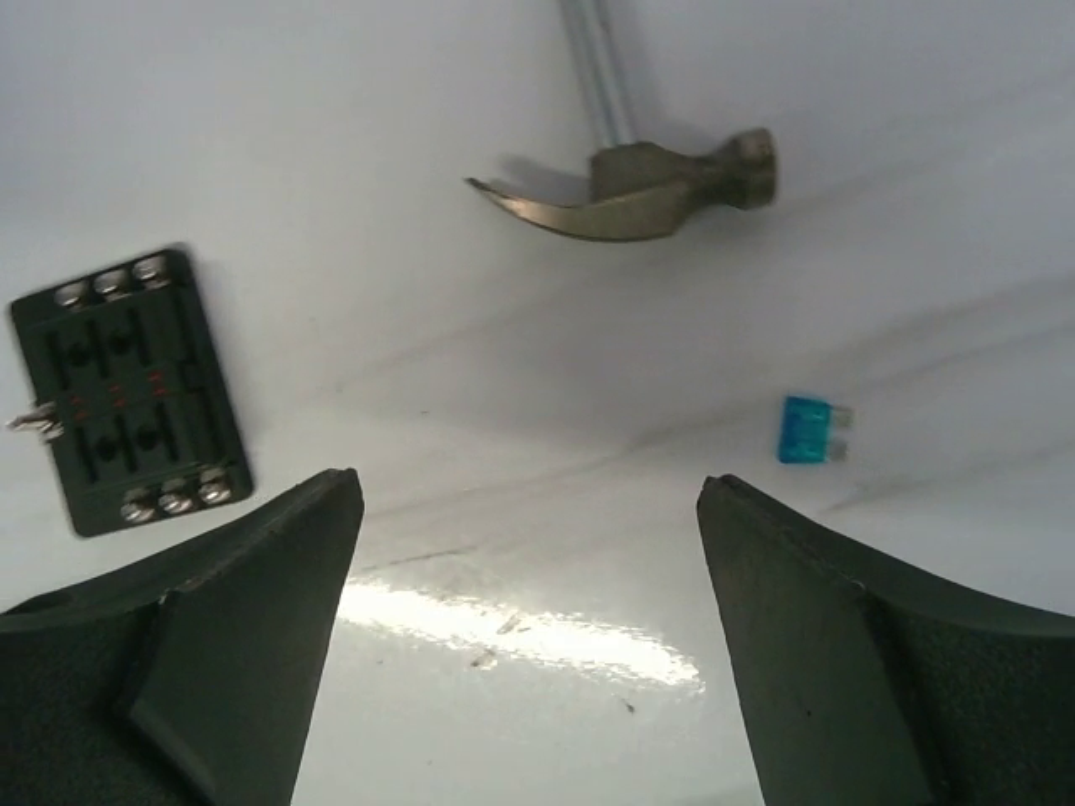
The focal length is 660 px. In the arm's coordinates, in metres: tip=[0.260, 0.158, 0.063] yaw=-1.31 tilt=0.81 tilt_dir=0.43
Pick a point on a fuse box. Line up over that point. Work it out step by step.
Fuse box: at (131, 387)
Going straight down, the gripper lands at: (554, 453)
Error right in the image ≈ -0.127 m
Error up in the image ≈ 0.020 m
Image right, in the arm's axes = (cos(yaw), sin(yaw)) = (cos(-1.31), sin(-1.31)) = (0.258, -0.966)
Image up, in the arm's axes = (-sin(yaw), cos(yaw)) = (0.966, 0.258)
Move = error right · image right + error up · image up = -0.127 · (0.258, -0.966) + 0.020 · (0.966, 0.258) = (-0.013, 0.128) m
New position = tip + move = (0.260, 0.158) + (-0.013, 0.128) = (0.247, 0.286) m
Length of the move = √((-0.013)² + 0.128²) = 0.129 m
Lined up before the move (within 0.02 m)? 0.129 ≥ 0.02, so no
